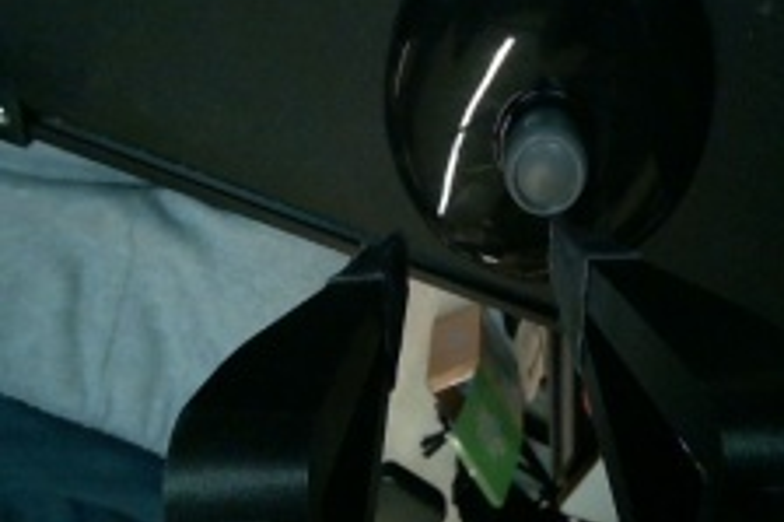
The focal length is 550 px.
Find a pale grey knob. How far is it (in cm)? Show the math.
Pixel: (547, 162)
Opposite edges: (506, 174), (582, 148)
Apparent size = √((582 − 506)² + (174 − 148)²) = 80 px
Actual size ≈ 2.6 cm
Depth = focal length × actual size ÷ apparent size = 550 × 2.6 ÷ 80 = 17.9 cm
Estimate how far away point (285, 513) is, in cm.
7.0
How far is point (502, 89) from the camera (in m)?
0.190
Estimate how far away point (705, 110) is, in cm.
19.1
